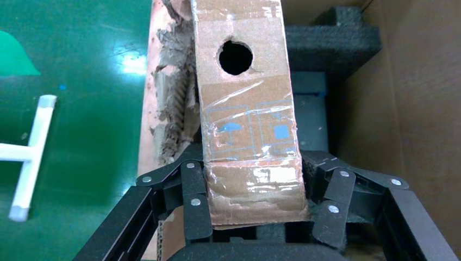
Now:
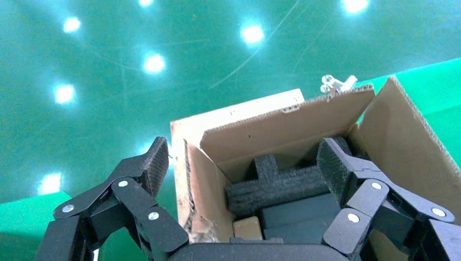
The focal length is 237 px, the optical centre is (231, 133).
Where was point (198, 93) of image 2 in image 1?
out of view
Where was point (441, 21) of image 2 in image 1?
out of view
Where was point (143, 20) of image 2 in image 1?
out of view
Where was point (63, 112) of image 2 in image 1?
out of view
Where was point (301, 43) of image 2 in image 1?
out of view
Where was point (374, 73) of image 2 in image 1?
out of view
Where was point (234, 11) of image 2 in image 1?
out of view
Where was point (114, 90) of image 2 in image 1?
out of view
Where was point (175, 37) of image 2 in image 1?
out of view
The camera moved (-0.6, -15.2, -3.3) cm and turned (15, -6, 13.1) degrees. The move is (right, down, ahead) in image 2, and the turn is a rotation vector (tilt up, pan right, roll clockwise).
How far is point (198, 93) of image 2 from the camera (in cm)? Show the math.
Match in image 1: out of view, so can't triangulate
Depth ≈ 52.8 cm
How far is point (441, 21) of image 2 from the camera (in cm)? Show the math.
Match in image 1: out of view, so can't triangulate
Depth ≈ 49.0 cm
